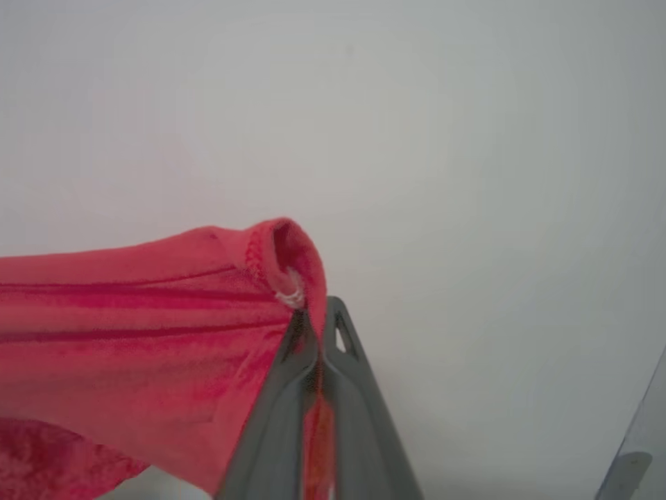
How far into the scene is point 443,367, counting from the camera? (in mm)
About 316 mm from the camera.
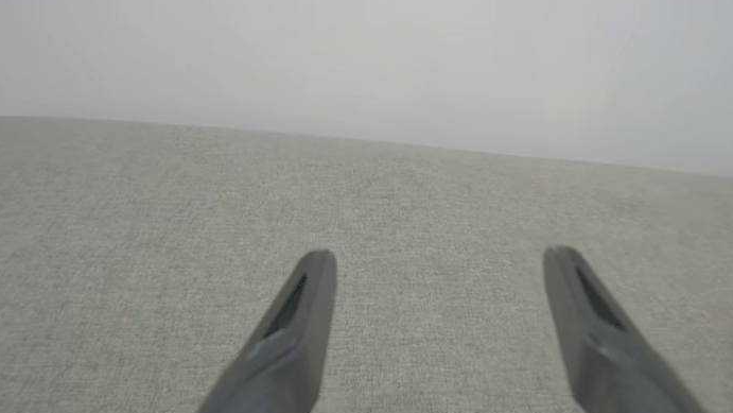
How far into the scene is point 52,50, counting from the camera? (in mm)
About 546 mm from the camera.
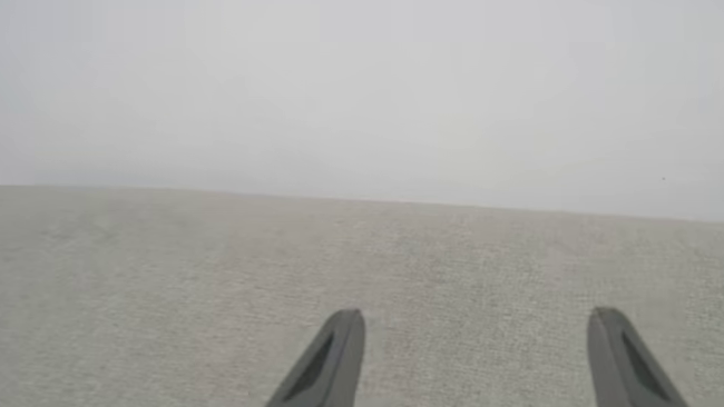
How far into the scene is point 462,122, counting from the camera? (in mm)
About 536 mm from the camera.
